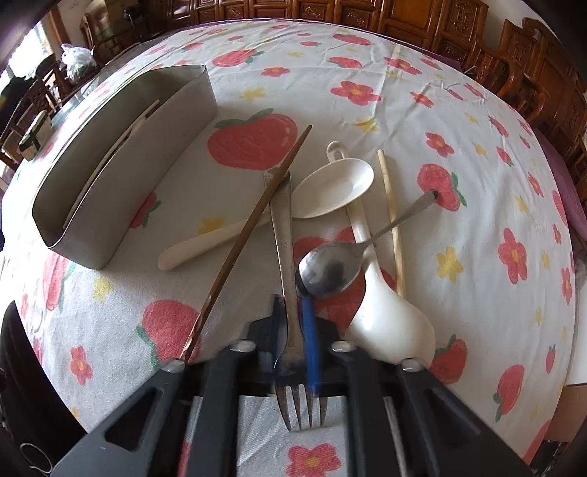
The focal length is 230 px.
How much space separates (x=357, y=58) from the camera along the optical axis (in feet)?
0.82

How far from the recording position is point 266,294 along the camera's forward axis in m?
0.13

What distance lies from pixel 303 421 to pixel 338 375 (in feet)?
0.23

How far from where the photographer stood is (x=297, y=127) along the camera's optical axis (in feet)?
0.60

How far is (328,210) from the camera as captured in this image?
142 mm

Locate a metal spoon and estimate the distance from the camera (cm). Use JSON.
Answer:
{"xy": [330, 271], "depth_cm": 12.0}

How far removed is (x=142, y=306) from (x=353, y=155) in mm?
197

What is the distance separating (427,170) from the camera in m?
0.17

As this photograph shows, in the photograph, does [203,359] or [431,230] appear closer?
[203,359]

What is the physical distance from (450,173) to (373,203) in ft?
0.32

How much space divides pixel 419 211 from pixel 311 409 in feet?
0.51

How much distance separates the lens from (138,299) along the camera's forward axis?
13.0cm

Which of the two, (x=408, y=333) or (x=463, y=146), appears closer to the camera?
(x=408, y=333)

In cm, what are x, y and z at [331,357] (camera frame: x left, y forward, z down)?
(-1.5, 7.5, 4.0)

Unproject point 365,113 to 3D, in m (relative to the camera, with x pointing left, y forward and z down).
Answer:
(-0.075, 0.192, -0.137)

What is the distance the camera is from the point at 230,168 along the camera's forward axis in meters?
0.17

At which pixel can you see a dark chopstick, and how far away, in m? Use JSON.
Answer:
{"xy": [249, 223], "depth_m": 0.141}

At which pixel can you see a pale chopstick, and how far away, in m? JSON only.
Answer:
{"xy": [391, 212], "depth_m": 0.150}

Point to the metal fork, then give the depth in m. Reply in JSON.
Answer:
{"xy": [284, 228], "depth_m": 0.141}

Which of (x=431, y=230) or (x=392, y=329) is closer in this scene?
(x=392, y=329)

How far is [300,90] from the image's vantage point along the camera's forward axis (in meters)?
0.21
